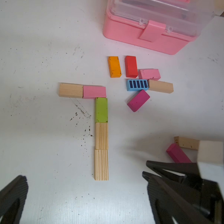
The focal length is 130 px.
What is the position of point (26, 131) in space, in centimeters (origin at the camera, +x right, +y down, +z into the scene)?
(-19.2, 4.1, 25.0)

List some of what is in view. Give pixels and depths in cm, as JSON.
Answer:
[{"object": "pink case", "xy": [123, 36], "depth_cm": 38.2}]

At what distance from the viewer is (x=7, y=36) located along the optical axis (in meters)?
0.291

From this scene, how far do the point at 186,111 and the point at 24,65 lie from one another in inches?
18.22

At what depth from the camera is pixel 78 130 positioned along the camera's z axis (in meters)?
0.290

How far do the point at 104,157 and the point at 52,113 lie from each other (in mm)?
154

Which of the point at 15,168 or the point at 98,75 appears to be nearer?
the point at 15,168

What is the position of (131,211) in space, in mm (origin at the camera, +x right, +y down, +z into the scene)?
(39, 200, 283)

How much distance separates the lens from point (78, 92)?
0.986 feet

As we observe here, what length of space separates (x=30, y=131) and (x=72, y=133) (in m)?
0.095

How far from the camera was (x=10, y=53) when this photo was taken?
282 millimetres

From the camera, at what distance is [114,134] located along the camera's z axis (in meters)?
0.316

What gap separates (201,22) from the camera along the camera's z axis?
0.361 m

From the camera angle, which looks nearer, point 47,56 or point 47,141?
point 47,141

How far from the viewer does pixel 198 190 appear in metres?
0.200

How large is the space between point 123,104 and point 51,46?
0.252 metres

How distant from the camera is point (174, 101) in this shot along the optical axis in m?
0.402

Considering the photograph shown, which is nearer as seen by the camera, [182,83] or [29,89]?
[29,89]
